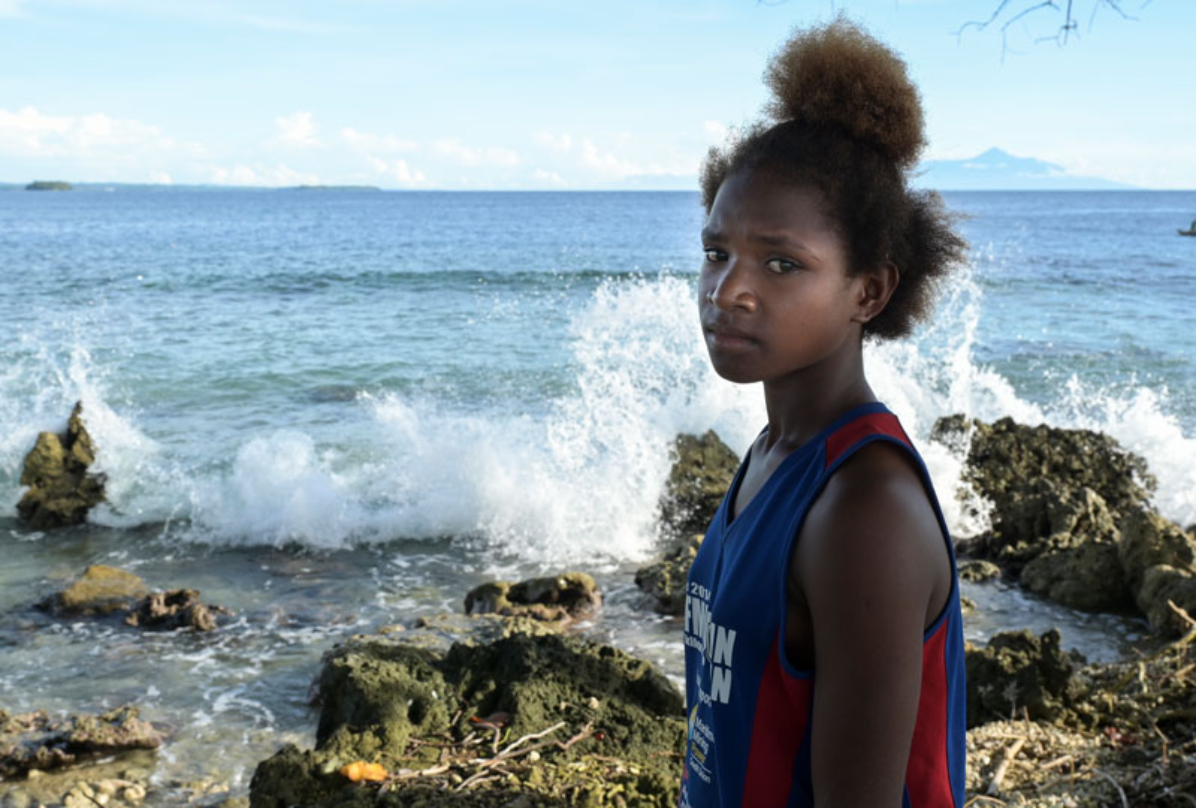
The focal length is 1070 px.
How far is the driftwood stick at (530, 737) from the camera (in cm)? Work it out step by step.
Edges: (499, 758), (562, 720)
Physical size ≈ 22.3 cm
Size in the image = √((562 − 499)² + (758 − 720)²) = 74 px
Depth = focal length × physical size / size in the image = 1070 × 22.3 / 74 = 322.4 cm
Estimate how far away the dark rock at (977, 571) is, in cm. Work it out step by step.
Edges: (958, 571), (1001, 571)
Physical size ≈ 31.7 cm
Size in the image = 1001 − 958 = 43 px
Depth = focal length × physical size / size in the image = 1070 × 31.7 / 43 = 788.8 cm
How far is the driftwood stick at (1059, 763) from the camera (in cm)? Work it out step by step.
Edges: (1040, 769), (1072, 756)
Physical size ≈ 11.8 cm
Size in the image = √((1072 − 1040)² + (769 − 756)²) = 35 px
Depth = focal length × physical size / size in the image = 1070 × 11.8 / 35 = 360.7 cm
